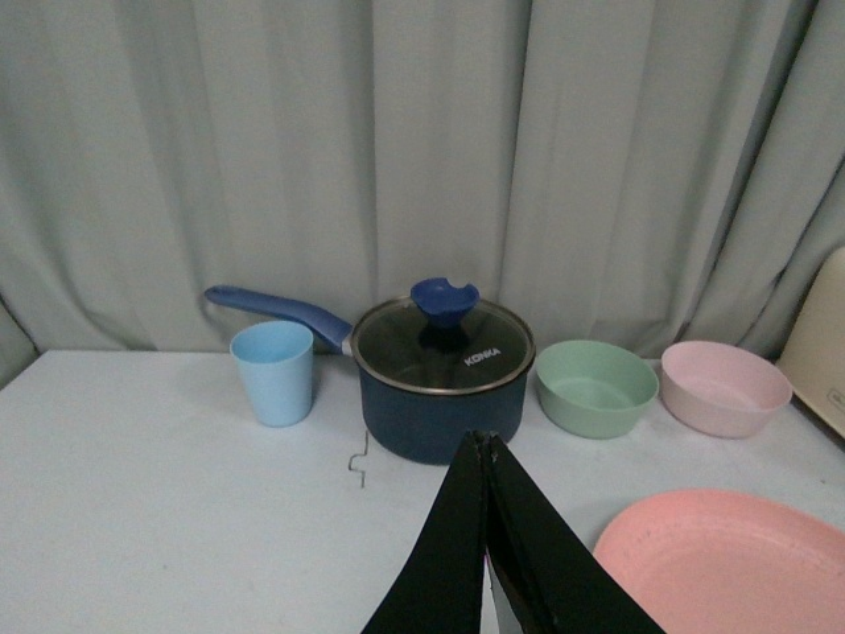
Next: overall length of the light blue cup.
10.2 centimetres

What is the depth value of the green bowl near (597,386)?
57.0 centimetres

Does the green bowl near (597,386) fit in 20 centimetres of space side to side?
yes

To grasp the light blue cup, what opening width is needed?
6.3 centimetres

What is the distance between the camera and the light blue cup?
52.2 centimetres

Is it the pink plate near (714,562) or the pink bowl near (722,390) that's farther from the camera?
the pink bowl

